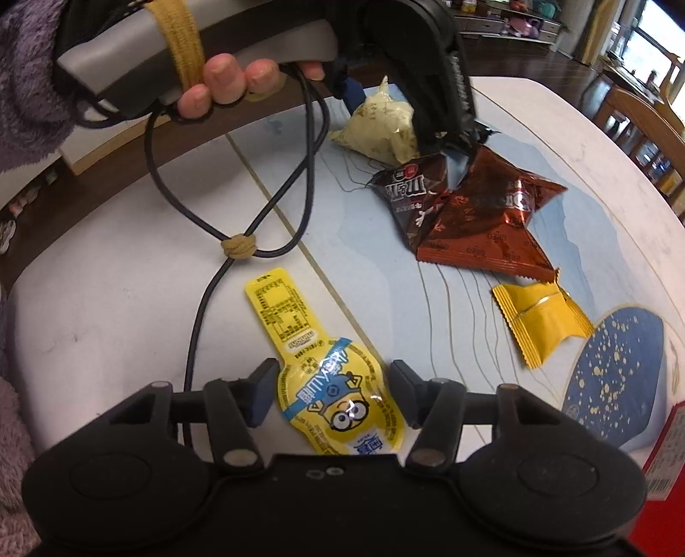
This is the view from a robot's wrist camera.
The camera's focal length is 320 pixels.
Q1. How much distance separates the camera from the blue printed mat @ 373,266 in inches? No need to be exact.
A1. about 8 inches

Q2. Please determine how far apart the dark brown candy packet @ 407,189 and the flat yellow cartoon pouch @ 338,399 are. (Unit: inches) No need to be exact.
A2. about 6 inches

Q3. Distance of the cream packet @ 381,124 from the lens in inches? No need to be exact.
A3. about 8 inches

Q4. In this picture, how far from the camera is the small yellow packet @ 544,321 in inches? No need to be exact.
A4. about 7 inches

Q5. Check whether the distance from the camera to the flat yellow cartoon pouch @ 338,399 is below 10 inches. Write 1 for yes and 0 for no.
A5. 1

Q6. Tell me the distance from the viewpoint to the red-brown packet @ 484,223. (Unit: inches) No need to be exact.
A6. about 7 inches

Q7. How far does the dark brown candy packet @ 407,189 lie from the point of view of this shot in inches? No need to be exact.
A7. about 8 inches

Q8. How far from the camera would you say the surface at 216,417 is in inches? No need to be exact.
A8. about 3 inches

